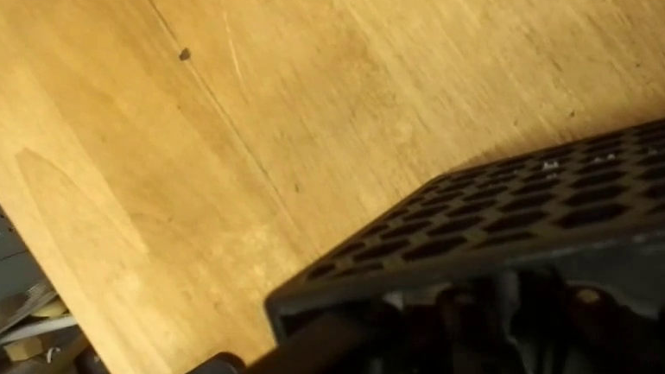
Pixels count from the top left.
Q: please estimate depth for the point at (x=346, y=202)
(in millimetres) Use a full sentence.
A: In camera coordinates, the point at (x=346, y=202) has a depth of 270 millimeters.
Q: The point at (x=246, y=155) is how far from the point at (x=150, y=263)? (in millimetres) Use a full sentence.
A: A string stretched from the point at (x=150, y=263) to the point at (x=246, y=155) would measure 83 millimeters.
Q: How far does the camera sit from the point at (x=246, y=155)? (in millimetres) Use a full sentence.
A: The z-distance from the camera to the point at (x=246, y=155) is 286 millimeters.
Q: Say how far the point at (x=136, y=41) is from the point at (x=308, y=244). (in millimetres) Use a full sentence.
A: The actual distance between the point at (x=136, y=41) and the point at (x=308, y=244) is close to 123 millimeters.
